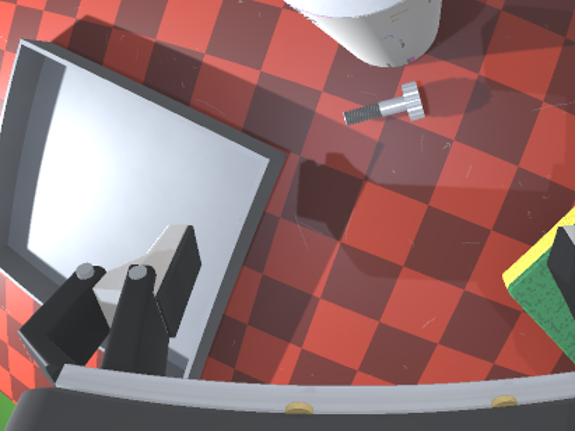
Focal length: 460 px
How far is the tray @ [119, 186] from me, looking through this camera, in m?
0.290 meters.

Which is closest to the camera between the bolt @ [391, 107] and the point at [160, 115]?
The bolt @ [391, 107].

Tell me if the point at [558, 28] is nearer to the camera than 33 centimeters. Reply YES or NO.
YES.

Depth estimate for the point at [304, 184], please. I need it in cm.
25.5 centimeters.

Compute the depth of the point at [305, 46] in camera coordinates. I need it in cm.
23.8 centimeters.

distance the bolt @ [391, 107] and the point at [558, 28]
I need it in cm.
10.2 centimeters.

